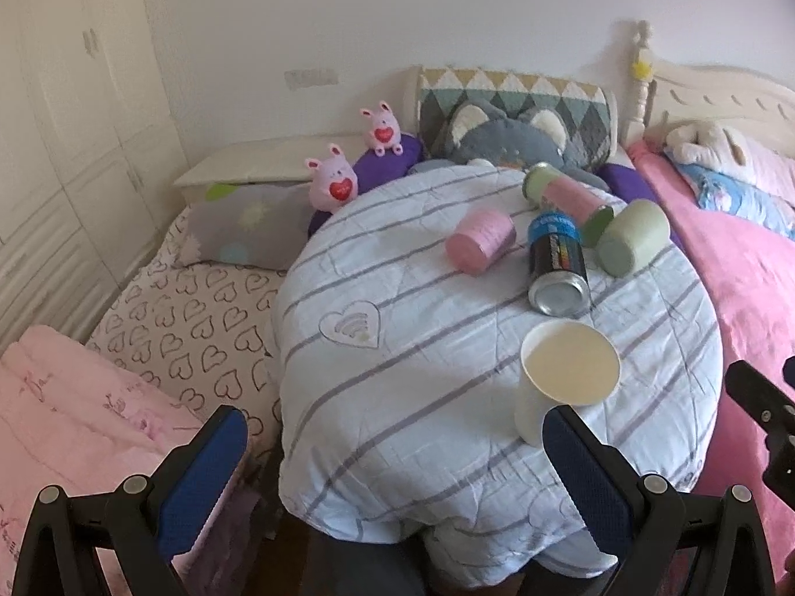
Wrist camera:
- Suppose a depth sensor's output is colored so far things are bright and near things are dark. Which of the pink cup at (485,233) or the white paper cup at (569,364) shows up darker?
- the white paper cup
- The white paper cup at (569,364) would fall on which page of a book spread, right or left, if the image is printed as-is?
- right
